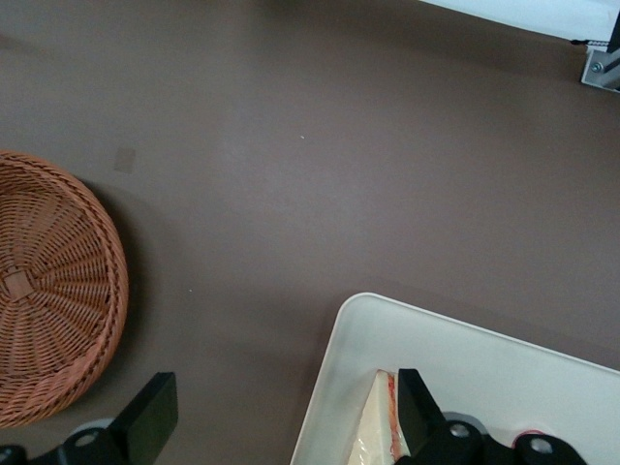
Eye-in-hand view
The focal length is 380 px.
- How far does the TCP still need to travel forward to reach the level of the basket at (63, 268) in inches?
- 11 inches.
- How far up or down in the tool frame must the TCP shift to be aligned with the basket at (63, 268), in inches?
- 1 inch down.
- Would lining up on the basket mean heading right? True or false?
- False.
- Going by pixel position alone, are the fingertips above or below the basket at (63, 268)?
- In the picture, the fingertips are below the basket at (63, 268).
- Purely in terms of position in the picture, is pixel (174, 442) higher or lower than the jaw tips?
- Pixel (174, 442) is lower in the picture.
